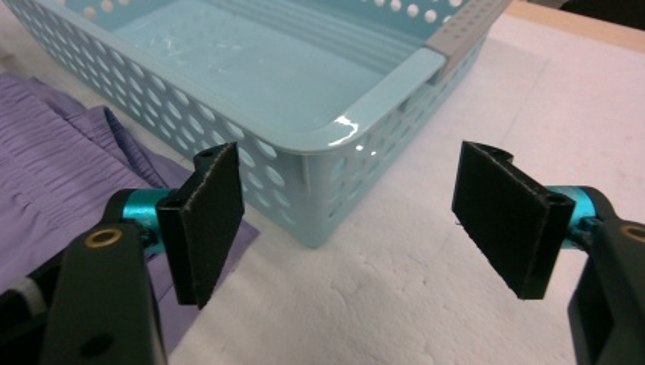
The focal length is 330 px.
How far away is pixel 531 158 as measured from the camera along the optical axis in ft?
0.63

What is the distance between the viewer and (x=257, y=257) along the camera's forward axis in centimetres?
15.9

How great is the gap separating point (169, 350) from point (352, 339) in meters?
0.07

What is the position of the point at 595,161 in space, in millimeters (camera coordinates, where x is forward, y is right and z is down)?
(189, 158, -12)

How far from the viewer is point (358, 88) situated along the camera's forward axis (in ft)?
0.75

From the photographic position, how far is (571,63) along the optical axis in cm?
24.7

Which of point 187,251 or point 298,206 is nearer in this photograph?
point 187,251

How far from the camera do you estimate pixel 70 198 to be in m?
0.14

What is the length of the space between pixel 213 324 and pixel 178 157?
0.334ft

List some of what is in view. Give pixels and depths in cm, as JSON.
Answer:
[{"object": "garment", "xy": [52, 143], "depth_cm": 16.3}]

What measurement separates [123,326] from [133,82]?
153 millimetres

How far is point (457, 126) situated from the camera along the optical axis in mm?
209

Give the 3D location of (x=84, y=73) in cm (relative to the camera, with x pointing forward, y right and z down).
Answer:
(21.7, -15.7, -7.2)

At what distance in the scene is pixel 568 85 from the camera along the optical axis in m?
0.23

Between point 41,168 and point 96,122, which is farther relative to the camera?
point 96,122

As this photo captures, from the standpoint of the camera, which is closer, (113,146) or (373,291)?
(373,291)

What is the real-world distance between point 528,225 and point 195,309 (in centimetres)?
13.2

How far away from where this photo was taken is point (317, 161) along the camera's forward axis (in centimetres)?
10.1
